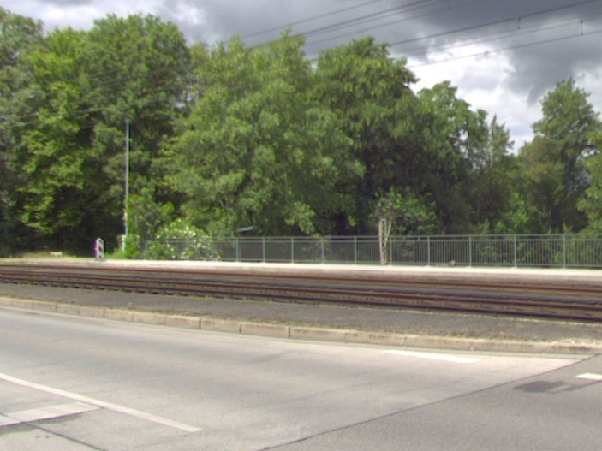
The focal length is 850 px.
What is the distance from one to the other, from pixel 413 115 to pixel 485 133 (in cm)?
1440

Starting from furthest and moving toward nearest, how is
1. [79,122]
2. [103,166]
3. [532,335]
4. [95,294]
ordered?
[103,166], [79,122], [95,294], [532,335]

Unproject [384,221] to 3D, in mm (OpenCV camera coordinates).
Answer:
(4573, -236, 45867)

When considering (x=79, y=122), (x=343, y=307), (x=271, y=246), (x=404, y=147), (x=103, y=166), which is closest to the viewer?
(x=343, y=307)

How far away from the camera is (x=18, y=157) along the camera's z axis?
6170cm

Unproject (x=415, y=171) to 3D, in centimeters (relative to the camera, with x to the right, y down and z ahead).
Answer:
(802, -363, 5861)

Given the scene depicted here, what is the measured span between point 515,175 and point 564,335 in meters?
55.4

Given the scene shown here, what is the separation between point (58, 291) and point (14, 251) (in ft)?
140

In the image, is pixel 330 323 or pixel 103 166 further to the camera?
pixel 103 166

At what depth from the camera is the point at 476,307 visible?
52.4ft

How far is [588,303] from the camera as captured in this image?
600 inches

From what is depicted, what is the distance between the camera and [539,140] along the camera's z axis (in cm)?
7095

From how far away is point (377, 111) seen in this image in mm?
52217

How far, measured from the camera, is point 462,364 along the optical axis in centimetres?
971

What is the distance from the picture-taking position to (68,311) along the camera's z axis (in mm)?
18679

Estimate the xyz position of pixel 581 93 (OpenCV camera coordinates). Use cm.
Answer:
(2444, -1117, 7177)

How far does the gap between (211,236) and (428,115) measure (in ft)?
52.9

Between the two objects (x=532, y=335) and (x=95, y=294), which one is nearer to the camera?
(x=532, y=335)

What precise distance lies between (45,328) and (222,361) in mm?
6441

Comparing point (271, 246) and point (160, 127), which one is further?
point (160, 127)

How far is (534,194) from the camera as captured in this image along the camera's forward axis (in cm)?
7017

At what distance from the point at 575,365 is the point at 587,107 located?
6637cm

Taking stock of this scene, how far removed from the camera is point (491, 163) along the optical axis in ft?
213
